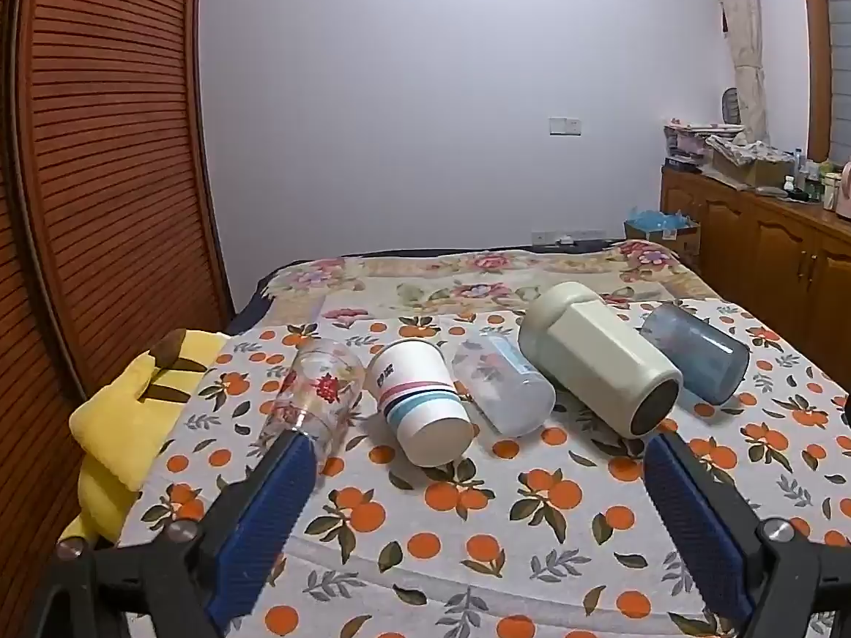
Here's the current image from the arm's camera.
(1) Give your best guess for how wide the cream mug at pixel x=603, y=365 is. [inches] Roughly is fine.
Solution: 3in
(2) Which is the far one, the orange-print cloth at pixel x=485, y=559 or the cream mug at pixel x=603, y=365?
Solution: The cream mug
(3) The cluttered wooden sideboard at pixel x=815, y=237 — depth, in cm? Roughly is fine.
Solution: 127cm
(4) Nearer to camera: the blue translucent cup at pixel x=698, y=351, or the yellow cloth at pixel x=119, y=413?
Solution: The blue translucent cup
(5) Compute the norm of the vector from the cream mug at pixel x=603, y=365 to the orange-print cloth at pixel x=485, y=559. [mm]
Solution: 167mm
